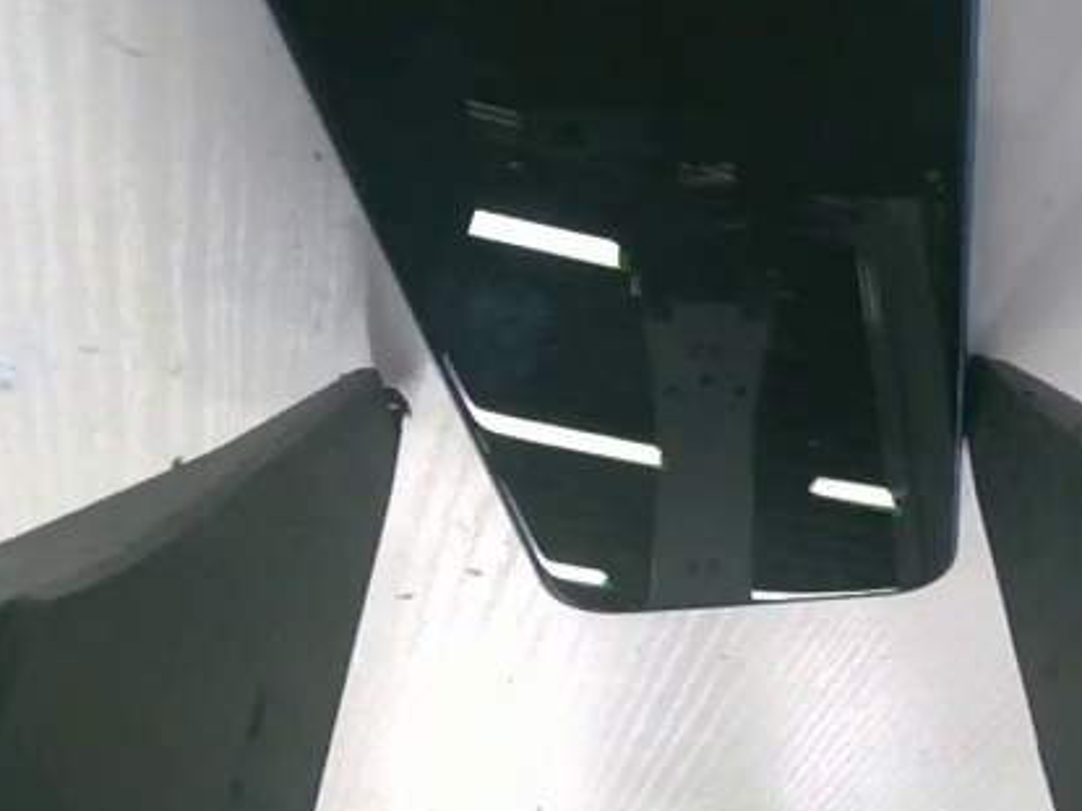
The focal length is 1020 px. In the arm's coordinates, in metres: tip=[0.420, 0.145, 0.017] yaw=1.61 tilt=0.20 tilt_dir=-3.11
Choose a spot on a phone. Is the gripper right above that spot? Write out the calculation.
Phone: at (632, 89)
Spot straight below the gripper: (676, 379)
Offset right in the picture ≈ -0.004 m
Offset up in the picture ≈ 0.052 m
Picture right, in the arm's axes = (cos(yaw), sin(yaw)) = (cos(1.61), sin(1.61)) = (-0.039, 0.999)
Picture up, in the arm's axes = (-sin(yaw), cos(yaw)) = (-0.999, -0.039)
Move = offset right × picture right + offset up × picture up = -0.004 × (-0.039, 0.999) + 0.052 × (-0.999, -0.039) = (-0.052, -0.006) m
Goal = tip + move = (0.420, 0.145) + (-0.052, -0.006) = (0.368, 0.139) m
Length of the move = √((-0.052)² + (-0.006)²) = 0.052 m
Lined up (within 0.02 m)? 0.052 ≥ 0.02, so no
